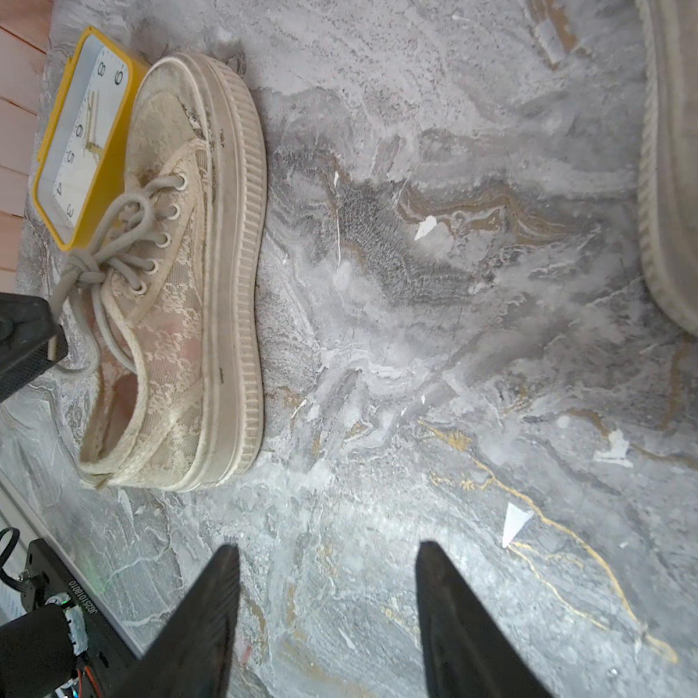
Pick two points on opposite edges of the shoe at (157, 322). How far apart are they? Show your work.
Actual size ≈ 22.8 cm
Opposite edges: (155, 486), (161, 59)
Apparent size = √((161 − 155)² + (486 − 59)²) = 427 px
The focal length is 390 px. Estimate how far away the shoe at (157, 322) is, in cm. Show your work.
Depth = focal length × actual size ÷ apparent size = 390 × 22.8 ÷ 427 = 20.8 cm
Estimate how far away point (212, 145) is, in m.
0.217
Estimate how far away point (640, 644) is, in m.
0.145
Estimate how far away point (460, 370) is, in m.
0.183
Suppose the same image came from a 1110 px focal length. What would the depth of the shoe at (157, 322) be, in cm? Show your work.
Depth = focal length × actual size ÷ apparent size = 1110 × 22.8 ÷ 427 = 59.3 cm
